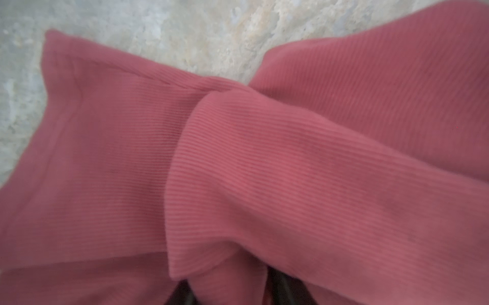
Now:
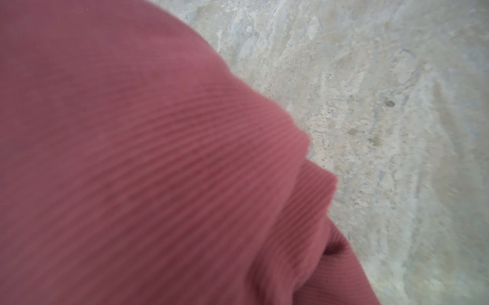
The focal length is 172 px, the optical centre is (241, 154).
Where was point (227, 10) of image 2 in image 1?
[15, 37]
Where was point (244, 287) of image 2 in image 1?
moved
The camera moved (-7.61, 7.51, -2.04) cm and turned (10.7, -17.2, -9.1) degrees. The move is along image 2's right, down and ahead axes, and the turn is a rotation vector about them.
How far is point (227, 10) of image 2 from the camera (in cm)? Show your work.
In image 1: (15, 37)
Lens distortion: small, but non-square pixels can throw off triangulation
Estimated depth ≈ 17.4 cm
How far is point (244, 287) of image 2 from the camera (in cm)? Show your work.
In image 1: it moved, so can't triangulate
Estimated depth ≈ 4.6 cm
